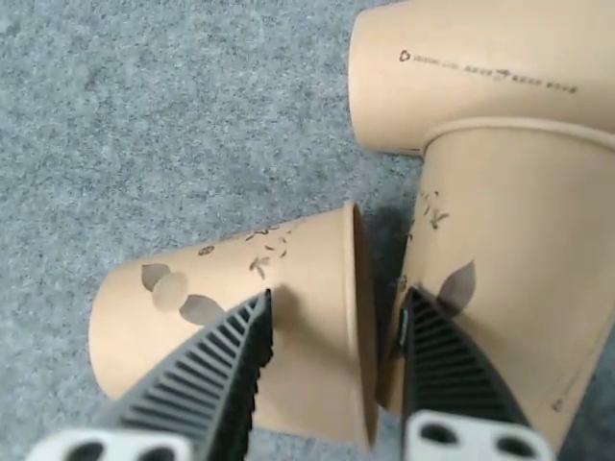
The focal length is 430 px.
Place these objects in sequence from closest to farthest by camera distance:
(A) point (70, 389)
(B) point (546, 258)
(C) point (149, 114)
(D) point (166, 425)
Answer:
(D) point (166, 425)
(B) point (546, 258)
(A) point (70, 389)
(C) point (149, 114)

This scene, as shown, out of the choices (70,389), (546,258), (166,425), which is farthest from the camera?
(70,389)

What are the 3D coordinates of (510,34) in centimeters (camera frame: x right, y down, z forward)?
(6.2, -5.9, 13.2)

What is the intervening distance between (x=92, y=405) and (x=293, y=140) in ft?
0.478

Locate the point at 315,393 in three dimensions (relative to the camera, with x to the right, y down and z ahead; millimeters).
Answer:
(3, 48, 127)

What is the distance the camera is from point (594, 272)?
0.116 metres

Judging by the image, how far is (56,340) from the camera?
0.195m

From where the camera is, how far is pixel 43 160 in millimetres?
222

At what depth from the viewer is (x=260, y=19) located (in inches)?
8.93

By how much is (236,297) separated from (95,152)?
13.7 centimetres

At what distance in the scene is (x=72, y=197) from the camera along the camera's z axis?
213 mm

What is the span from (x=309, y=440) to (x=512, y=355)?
0.093 meters

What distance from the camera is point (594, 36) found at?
0.405 feet

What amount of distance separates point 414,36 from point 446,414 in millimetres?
116

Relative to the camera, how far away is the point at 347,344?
11.8cm

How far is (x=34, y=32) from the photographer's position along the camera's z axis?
0.811ft

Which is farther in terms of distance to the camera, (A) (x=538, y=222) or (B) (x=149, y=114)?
(B) (x=149, y=114)

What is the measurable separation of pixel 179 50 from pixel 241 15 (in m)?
0.038

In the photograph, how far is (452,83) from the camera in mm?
138

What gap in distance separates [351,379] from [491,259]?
0.051 m

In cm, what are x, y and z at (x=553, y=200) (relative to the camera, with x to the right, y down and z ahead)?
(6.6, -0.8, 11.6)

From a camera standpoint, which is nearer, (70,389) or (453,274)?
(453,274)

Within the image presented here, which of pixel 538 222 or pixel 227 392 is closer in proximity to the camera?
pixel 227 392
